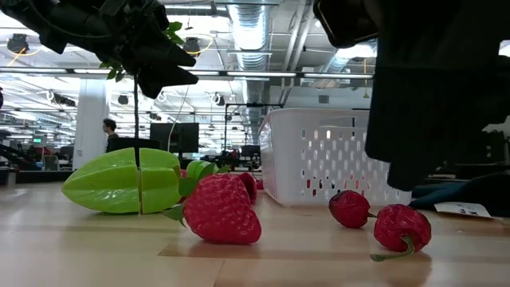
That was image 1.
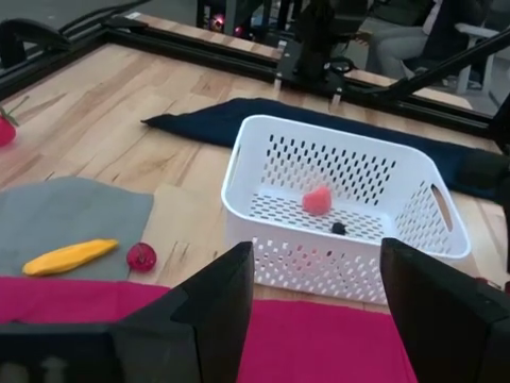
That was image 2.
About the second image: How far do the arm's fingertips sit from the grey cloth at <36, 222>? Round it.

11 inches

